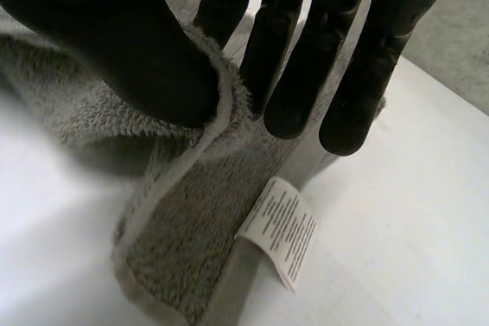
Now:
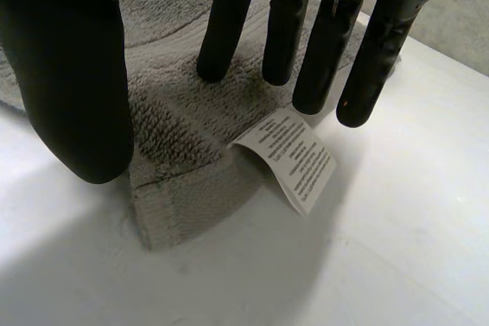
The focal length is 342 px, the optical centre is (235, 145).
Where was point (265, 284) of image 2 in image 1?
out of view
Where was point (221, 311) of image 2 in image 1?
out of view
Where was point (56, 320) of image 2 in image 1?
out of view
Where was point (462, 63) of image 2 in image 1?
out of view
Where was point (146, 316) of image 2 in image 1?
out of view
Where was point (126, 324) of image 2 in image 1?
out of view
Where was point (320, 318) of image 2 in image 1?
out of view
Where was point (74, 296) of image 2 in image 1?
out of view
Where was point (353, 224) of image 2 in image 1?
out of view
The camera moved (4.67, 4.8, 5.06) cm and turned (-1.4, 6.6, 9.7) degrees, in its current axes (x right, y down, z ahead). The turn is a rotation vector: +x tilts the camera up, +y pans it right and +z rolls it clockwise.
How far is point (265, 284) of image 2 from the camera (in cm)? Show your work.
In image 1: out of view, so can't triangulate
Depth by eye ≈ 10.0 cm
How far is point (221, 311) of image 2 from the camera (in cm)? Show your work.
In image 1: out of view, so can't triangulate
Depth by eye ≈ 8.8 cm
